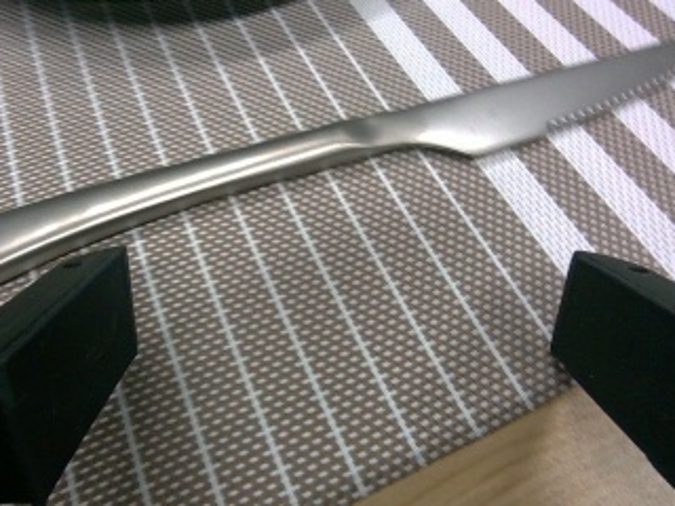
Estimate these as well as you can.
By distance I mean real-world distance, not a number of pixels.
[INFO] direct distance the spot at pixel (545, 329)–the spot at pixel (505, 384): 0.6 inches
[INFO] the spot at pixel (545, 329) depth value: 4.1 inches
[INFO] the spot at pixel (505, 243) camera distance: 4.5 inches
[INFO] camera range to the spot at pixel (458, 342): 4.0 inches
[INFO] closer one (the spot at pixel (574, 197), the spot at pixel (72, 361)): The spot at pixel (72, 361)
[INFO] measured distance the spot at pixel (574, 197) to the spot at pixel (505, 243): 1.0 inches
